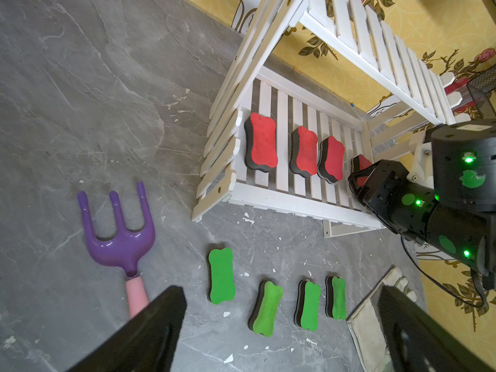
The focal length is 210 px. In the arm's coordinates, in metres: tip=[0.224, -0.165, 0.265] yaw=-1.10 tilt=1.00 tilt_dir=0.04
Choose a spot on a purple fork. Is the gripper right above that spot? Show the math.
Purple fork: pixel (121, 251)
Spot straight below the gripper: (179, 282)
Offset right in the picture ≈ -0.077 m
Offset up in the picture ≈ 0.037 m
Picture right, in the arm's axes = (cos(yaw), sin(yaw)) = (cos(-1.10), sin(-1.10)) = (0.454, -0.891)
Picture up, in the arm's axes = (-sin(yaw), cos(yaw)) = (0.891, 0.454)
Move = offset right × picture right + offset up × picture up = -0.077 × (0.454, -0.891) + 0.037 × (0.891, 0.454) = (-0.002, 0.085) m
Target = tip + move = (0.224, -0.165) + (-0.002, 0.085) = (0.222, -0.080) m
Distance to move = √((-0.002)² + 0.085²) = 0.085 m
Lined up (within 0.02 m)? 0.085 ≥ 0.02, so no
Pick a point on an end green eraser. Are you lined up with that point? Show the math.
End green eraser: pixel (336, 310)
Spot straight below the gripper: (179, 282)
Offset right in the picture ≈ 0.291 m
Offset up in the picture ≈ -0.053 m
Picture right, in the arm's axes = (cos(yaw), sin(yaw)) = (cos(-1.10), sin(-1.10)) = (0.454, -0.891)
Picture up, in the arm's axes = (-sin(yaw), cos(yaw)) = (0.891, 0.454)
Move = offset right × picture right + offset up × picture up = 0.291 × (0.454, -0.891) + (-0.053) × (0.891, 0.454) = (0.085, -0.283) m
Target = tip + move = (0.224, -0.165) + (0.085, -0.283) = (0.309, -0.448) m
Distance to move = √(0.085² + (-0.283)²) = 0.295 m
Lined up (within 0.02 m)? 0.295 ≥ 0.02, so no
